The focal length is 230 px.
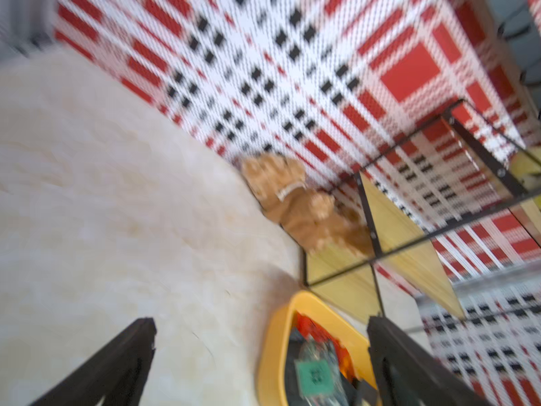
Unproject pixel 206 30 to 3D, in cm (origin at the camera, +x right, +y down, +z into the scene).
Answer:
(-10.5, -26.3, 36.3)

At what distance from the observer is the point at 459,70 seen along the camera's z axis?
0.385m

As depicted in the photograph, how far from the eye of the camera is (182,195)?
37.7 cm

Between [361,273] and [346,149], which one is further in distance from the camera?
[361,273]

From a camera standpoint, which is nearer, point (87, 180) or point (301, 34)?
point (87, 180)

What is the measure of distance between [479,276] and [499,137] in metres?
0.487

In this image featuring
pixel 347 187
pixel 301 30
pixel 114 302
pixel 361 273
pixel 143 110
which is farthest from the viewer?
pixel 361 273

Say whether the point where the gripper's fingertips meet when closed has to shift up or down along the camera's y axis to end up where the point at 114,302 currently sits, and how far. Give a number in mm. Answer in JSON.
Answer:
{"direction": "down", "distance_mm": 55}

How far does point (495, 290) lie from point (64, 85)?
1.137 m

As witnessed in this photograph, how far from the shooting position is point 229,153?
20.30 inches

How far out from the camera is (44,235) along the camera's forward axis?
0.764 ft

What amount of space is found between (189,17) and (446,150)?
54.1 cm

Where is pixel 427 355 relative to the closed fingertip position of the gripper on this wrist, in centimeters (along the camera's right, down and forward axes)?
(5.2, -0.6, -2.4)

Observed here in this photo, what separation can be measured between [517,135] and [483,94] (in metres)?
0.116

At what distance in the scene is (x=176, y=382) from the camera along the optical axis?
0.251 m

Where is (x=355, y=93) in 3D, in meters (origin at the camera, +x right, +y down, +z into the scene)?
(0.154, -0.186, 0.419)

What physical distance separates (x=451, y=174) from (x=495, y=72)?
0.202m

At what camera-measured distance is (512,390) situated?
605 millimetres

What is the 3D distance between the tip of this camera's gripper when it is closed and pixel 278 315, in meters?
0.278

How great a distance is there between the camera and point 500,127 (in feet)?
1.438

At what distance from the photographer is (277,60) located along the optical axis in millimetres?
389

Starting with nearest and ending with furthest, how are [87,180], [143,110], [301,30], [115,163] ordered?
[87,180]
[115,163]
[301,30]
[143,110]

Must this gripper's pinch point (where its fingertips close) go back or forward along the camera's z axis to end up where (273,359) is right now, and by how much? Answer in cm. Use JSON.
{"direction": "forward", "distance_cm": 19.8}

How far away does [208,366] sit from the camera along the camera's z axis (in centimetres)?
28.1

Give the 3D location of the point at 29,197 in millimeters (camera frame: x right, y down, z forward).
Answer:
(-269, -6, 239)

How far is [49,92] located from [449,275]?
1.064 meters

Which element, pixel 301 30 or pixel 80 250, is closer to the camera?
pixel 80 250
